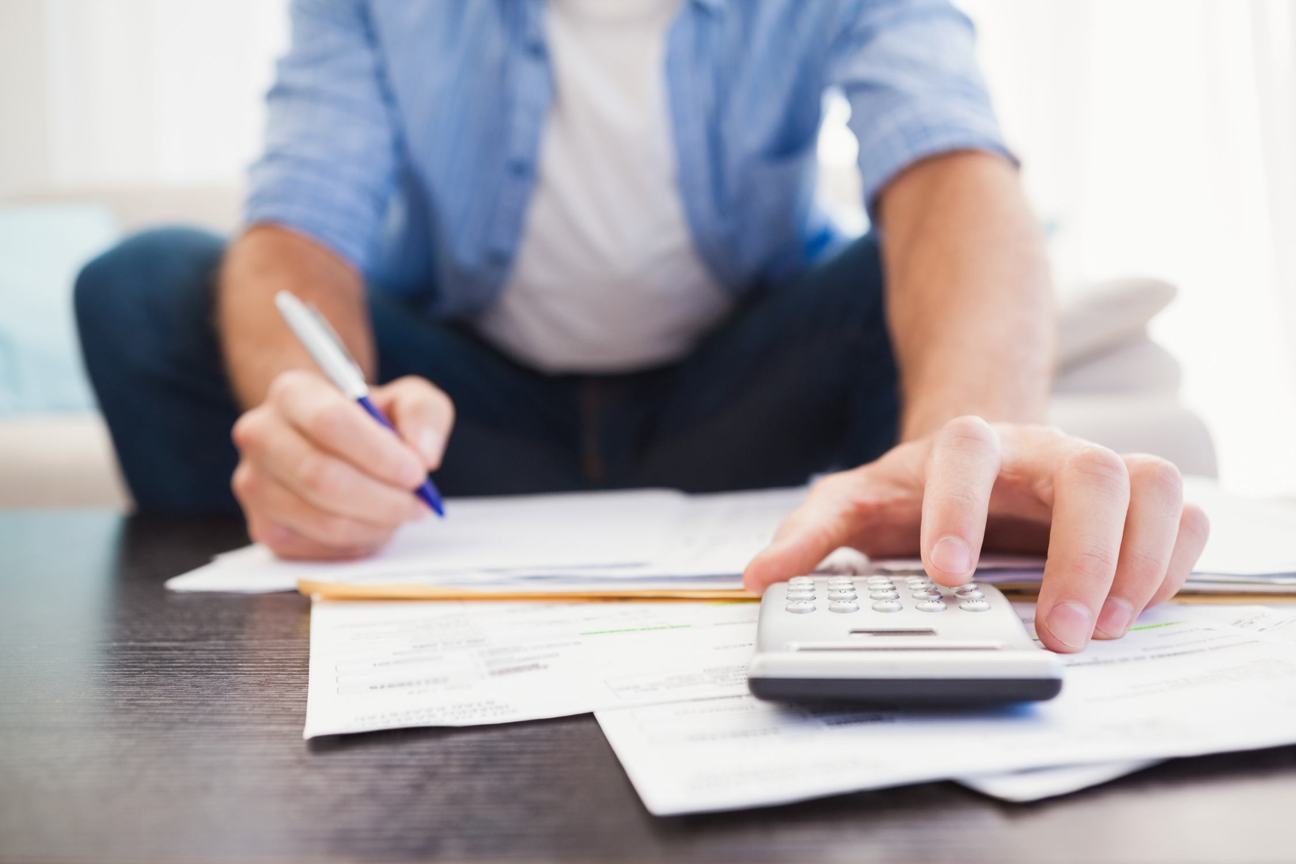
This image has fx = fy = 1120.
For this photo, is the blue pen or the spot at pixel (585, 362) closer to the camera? Depth-wise, of the blue pen and the spot at pixel (585, 362), the nearer is the blue pen.
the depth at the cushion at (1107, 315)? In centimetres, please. Relative to the camera, the cushion at (1107, 315) sits at a depth of 94.0 centimeters.
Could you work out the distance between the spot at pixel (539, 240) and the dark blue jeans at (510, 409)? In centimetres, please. From the spot at pixel (539, 240) to the dark blue jeans at (510, 409) it is 13.7 centimeters.
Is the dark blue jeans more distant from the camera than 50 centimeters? Yes
